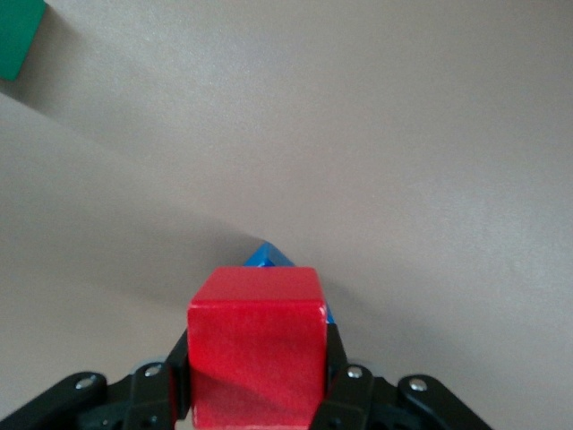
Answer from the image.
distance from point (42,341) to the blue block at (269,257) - 6.2 inches
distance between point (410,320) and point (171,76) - 8.3 inches
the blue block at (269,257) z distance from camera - 7.5 inches
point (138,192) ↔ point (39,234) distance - 2.6 inches
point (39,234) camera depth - 8.2 inches
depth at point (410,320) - 8.8 inches
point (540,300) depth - 8.9 inches
